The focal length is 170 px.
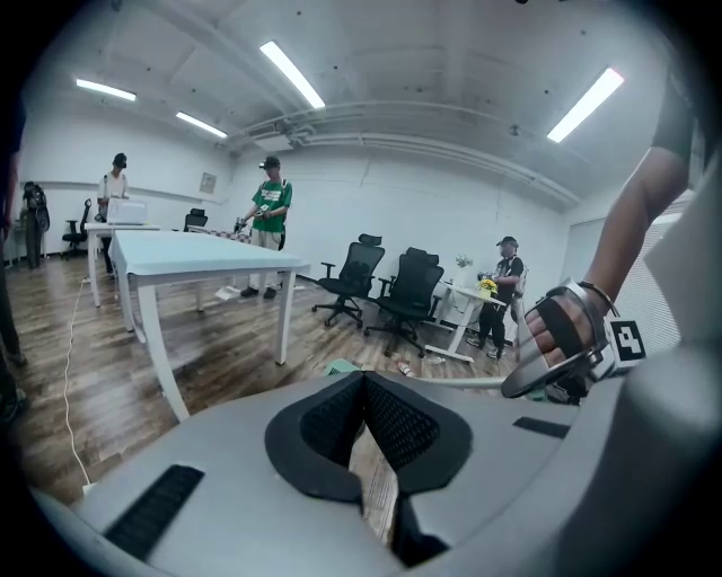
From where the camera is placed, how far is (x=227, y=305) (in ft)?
5.129

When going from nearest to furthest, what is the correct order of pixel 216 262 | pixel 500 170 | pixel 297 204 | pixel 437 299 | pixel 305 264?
pixel 216 262, pixel 305 264, pixel 437 299, pixel 500 170, pixel 297 204

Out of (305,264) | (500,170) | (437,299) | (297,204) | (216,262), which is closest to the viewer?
(216,262)

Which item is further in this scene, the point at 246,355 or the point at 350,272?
the point at 350,272

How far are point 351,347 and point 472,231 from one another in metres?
2.519

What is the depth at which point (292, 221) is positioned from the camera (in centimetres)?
331.9

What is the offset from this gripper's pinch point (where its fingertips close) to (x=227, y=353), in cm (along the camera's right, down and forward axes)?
(-94.6, 40.6, 86.5)

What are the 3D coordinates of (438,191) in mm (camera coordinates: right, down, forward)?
(1277, -1611, 2455)

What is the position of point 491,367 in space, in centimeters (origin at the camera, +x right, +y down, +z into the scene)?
(151.0, 92.8, 158.7)

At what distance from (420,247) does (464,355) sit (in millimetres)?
1740

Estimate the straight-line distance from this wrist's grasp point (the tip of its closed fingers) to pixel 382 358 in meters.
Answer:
1.463

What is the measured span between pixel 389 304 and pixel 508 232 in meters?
2.431

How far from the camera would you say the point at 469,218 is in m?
2.357

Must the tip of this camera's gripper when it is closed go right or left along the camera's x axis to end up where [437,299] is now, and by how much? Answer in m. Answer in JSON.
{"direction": "right", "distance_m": 0.713}

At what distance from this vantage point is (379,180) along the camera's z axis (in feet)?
8.936

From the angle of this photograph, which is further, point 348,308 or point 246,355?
point 348,308

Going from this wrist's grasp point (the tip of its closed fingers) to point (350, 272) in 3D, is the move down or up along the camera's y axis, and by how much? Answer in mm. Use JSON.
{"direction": "up", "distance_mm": 261}

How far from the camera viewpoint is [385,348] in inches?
63.41

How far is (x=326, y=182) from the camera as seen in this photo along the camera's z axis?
3012mm

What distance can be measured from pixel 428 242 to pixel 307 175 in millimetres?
2800

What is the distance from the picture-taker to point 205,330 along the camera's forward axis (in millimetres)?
1089

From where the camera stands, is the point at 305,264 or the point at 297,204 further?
the point at 297,204

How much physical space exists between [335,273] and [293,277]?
2.215 metres

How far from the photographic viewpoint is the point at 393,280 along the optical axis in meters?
2.438

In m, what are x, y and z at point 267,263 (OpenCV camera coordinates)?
(-0.408, -0.110, 0.691)

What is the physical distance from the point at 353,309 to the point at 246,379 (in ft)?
4.745

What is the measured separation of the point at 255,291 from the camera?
2.102m
